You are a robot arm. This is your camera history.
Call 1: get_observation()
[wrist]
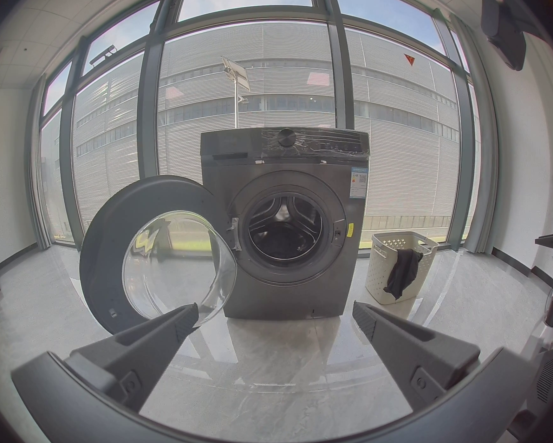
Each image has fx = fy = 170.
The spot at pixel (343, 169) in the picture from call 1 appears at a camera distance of 0.530 m.
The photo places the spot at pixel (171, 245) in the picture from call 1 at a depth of 0.356 m.
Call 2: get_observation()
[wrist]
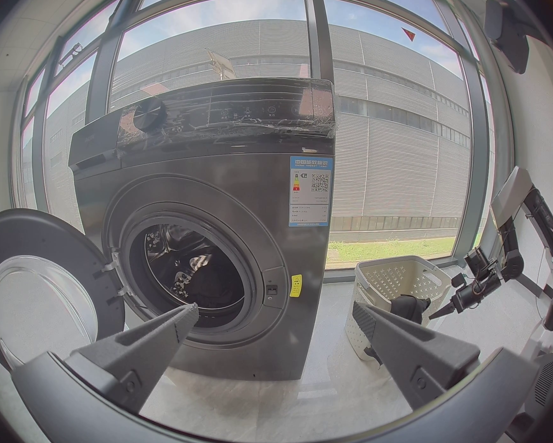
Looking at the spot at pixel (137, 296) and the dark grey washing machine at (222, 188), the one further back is the spot at pixel (137, 296).
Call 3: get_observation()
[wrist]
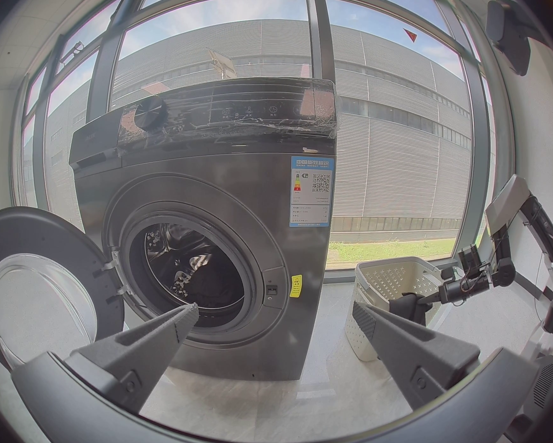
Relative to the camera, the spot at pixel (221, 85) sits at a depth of 0.201 m.
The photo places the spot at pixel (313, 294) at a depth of 0.312 m.
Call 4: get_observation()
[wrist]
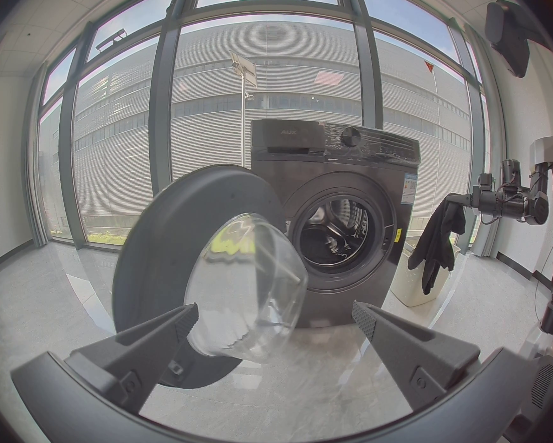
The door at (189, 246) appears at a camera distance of 0.187 m.
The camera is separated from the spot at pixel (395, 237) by 0.547 m.
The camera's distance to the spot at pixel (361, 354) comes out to 0.534 m.
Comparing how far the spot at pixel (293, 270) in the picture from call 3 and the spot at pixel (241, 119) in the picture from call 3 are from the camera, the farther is the spot at pixel (293, 270) in the picture from call 3.
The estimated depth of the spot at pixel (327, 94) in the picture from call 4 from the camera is 0.937 m.
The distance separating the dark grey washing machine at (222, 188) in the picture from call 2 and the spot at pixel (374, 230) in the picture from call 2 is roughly 1.033 m.
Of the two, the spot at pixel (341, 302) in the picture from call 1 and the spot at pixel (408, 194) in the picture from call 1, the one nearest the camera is the spot at pixel (341, 302) in the picture from call 1.
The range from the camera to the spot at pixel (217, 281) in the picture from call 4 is 0.227 m.
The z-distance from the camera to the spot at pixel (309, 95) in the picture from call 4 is 0.944 m.
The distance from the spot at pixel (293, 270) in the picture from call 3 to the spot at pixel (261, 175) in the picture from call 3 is 0.173 m.
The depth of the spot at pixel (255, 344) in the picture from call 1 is 0.616 m.
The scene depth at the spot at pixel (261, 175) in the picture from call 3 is 0.241 m.
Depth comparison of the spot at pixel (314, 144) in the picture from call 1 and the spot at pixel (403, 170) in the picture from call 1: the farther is the spot at pixel (403, 170) in the picture from call 1.
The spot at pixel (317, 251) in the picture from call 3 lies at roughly 0.282 m from the camera.
